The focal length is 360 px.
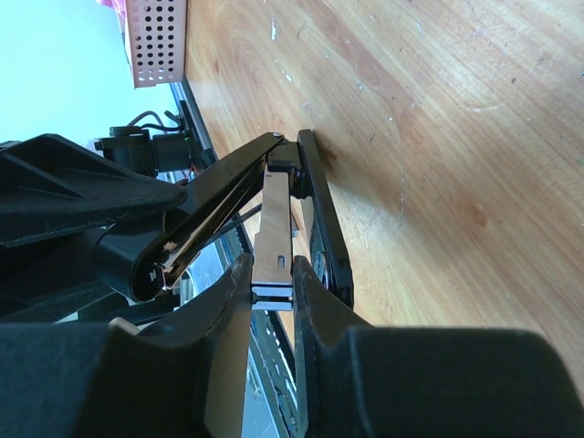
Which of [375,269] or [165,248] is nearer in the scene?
[165,248]

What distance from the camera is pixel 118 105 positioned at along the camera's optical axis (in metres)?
0.828

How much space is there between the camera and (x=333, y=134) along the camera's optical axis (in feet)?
0.726

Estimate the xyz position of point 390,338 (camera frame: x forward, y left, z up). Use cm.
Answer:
(3.3, -0.9, -1.1)

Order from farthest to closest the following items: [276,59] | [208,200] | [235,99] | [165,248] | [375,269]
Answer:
[235,99] → [276,59] → [375,269] → [208,200] → [165,248]

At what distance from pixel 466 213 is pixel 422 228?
0.026 m

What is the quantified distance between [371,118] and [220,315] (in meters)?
0.140

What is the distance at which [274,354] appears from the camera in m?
0.413

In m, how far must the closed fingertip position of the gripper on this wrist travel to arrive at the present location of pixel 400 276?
0.076

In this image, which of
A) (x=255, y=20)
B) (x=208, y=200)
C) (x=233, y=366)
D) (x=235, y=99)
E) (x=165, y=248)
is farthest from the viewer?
(x=235, y=99)

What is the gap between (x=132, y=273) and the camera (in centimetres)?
13.6

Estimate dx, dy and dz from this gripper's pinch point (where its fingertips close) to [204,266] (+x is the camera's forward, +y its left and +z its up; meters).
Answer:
(0.583, 0.168, -0.084)

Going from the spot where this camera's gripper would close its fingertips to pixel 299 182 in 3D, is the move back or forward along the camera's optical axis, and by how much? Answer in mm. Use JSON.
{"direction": "forward", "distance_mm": 55}

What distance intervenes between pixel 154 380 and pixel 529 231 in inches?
5.03

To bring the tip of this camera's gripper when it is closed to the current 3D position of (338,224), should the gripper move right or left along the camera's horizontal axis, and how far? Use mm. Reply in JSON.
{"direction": "right", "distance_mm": 28}

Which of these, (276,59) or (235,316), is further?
(276,59)

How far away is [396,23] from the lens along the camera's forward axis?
0.159 meters

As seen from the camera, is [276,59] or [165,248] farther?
[276,59]

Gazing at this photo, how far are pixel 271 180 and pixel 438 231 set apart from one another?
3.54 inches

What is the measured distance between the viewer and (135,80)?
57.3 cm

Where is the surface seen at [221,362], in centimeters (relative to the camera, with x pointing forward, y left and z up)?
(6.3, 1.2, -2.6)

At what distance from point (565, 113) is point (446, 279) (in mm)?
81

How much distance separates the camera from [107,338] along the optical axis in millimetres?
33

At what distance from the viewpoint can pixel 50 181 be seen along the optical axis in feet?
0.490

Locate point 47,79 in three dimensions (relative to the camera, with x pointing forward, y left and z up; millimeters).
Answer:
(722, 497, 281)

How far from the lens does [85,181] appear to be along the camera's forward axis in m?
0.161
